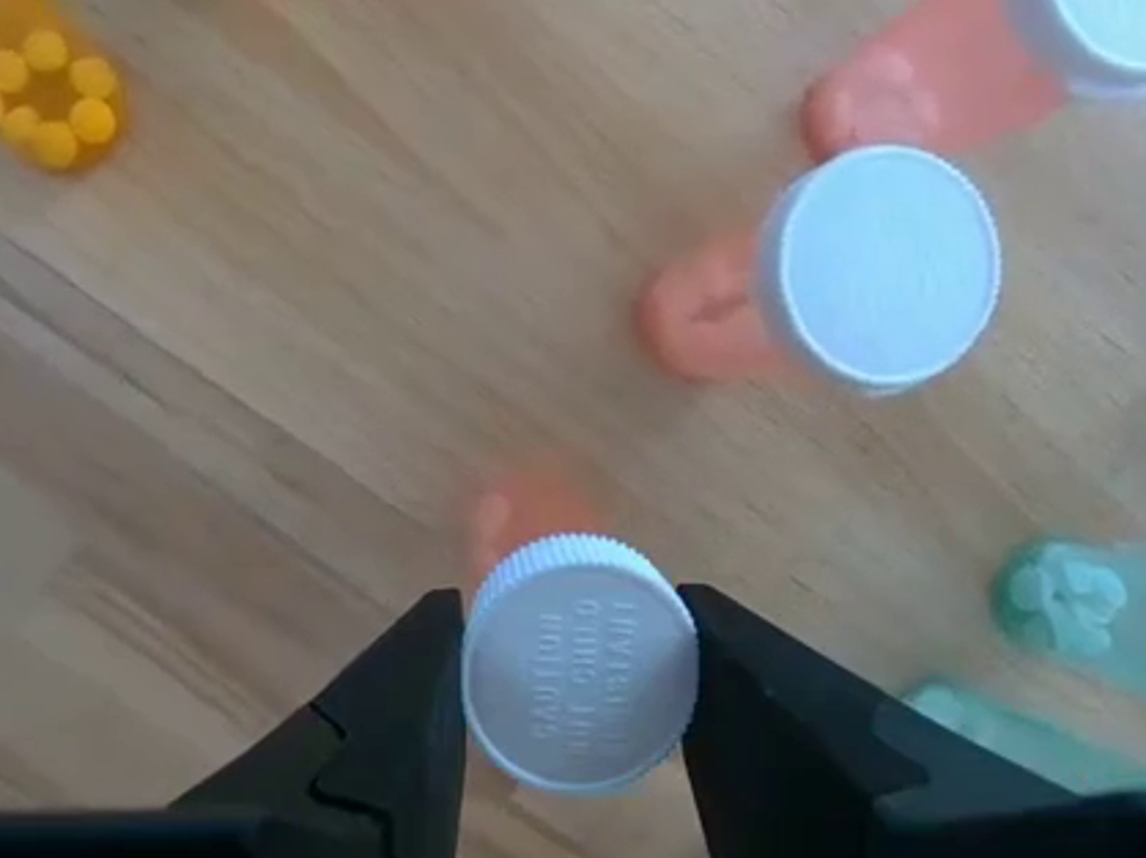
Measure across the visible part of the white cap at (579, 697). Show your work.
Physical size: about 2.7 cm
Opposite edges: (579, 535), (579, 793)
Apparent size = 793 - 535 = 258 px
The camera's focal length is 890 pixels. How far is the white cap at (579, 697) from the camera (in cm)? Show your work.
Distance from the camera = focal length * physical size / apparent size = 890 * 2.7 / 258 = 9.3 cm
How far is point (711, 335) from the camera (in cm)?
14.0
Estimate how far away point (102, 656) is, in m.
0.286
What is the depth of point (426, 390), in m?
0.151
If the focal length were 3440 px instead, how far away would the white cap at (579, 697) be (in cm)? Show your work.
Distance from the camera = focal length * physical size / apparent size = 3440 * 2.7 / 258 = 36.0 cm
